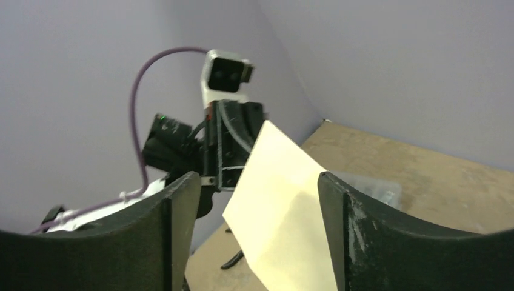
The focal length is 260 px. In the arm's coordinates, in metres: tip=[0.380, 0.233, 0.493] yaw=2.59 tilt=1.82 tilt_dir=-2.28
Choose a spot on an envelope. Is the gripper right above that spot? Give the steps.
Envelope: at (272, 214)
Spot straight below the gripper: (323, 277)
Offset right in the picture ≈ -0.021 m
Offset up in the picture ≈ 0.044 m
Picture right, in the arm's axes = (cos(yaw), sin(yaw)) = (cos(2.59), sin(2.59)) = (-0.852, 0.524)
Picture up, in the arm's axes = (-sin(yaw), cos(yaw)) = (-0.524, -0.852)
Move = offset right × picture right + offset up × picture up = -0.021 × (-0.852, 0.524) + 0.044 × (-0.524, -0.852) = (-0.005, -0.048) m
Goal = tip + move = (0.380, 0.233) + (-0.005, -0.048) = (0.375, 0.185) m
Length of the move = √((-0.005)² + (-0.048)²) = 0.048 m
Lined up (within 0.02 m)? 0.048 ≥ 0.02, so no
